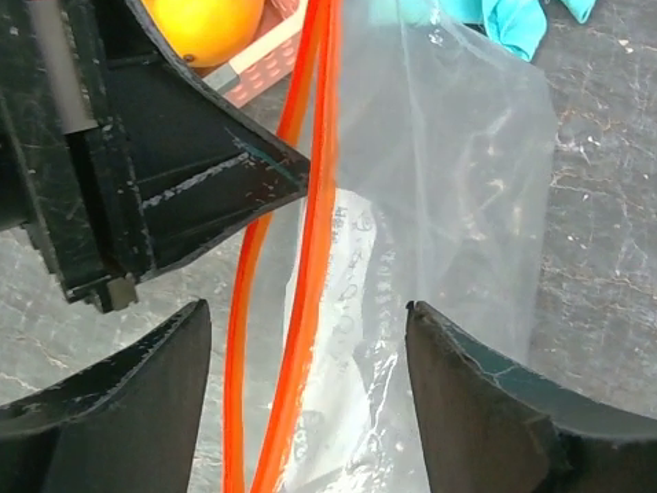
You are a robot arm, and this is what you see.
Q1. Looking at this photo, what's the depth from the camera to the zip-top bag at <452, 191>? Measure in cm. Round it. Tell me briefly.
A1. Approximately 39 cm.

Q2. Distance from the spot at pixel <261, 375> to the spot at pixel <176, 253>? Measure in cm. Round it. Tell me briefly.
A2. I'd say 24 cm.

